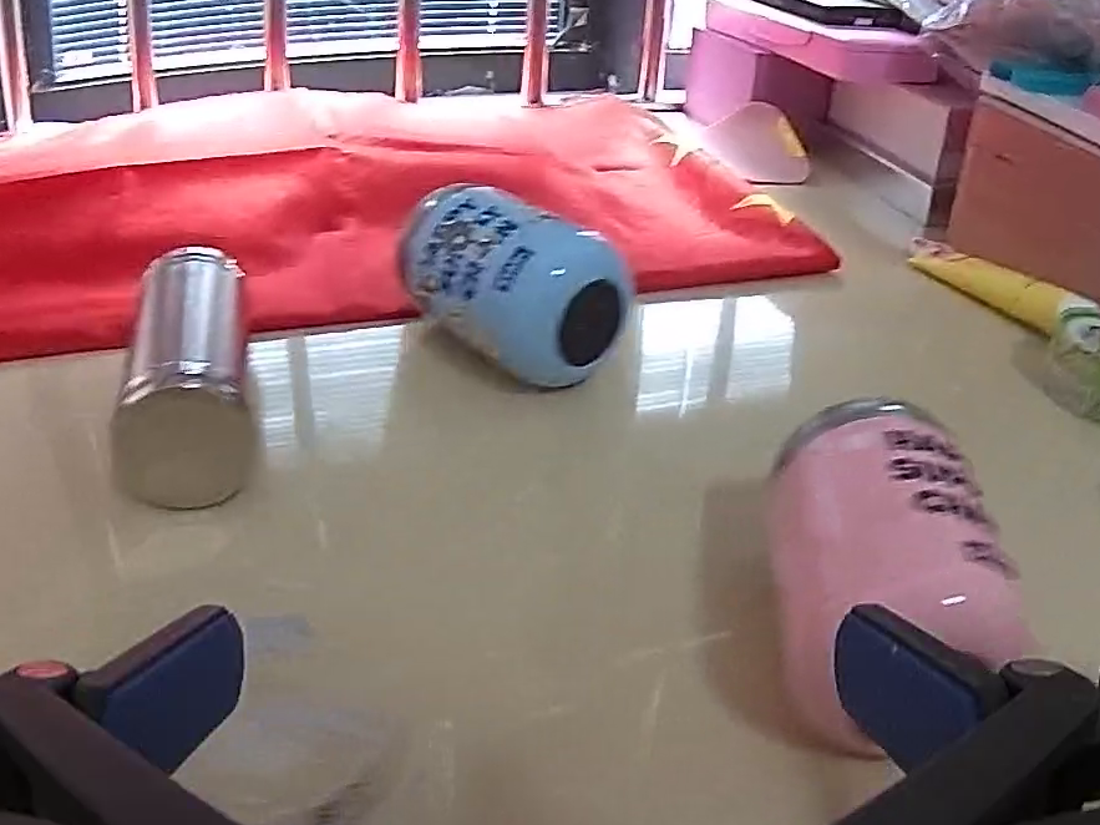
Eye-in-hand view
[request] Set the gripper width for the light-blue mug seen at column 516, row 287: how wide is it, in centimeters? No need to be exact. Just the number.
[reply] 8
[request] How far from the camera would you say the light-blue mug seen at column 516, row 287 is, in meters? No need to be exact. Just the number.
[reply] 0.45
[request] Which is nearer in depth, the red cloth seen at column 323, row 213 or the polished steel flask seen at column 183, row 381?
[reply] polished steel flask
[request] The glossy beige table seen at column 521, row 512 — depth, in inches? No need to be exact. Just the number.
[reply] 16
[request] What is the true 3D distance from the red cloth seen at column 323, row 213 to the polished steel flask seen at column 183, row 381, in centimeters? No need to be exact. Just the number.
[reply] 29
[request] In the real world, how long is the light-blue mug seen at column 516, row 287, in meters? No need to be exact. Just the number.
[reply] 0.13
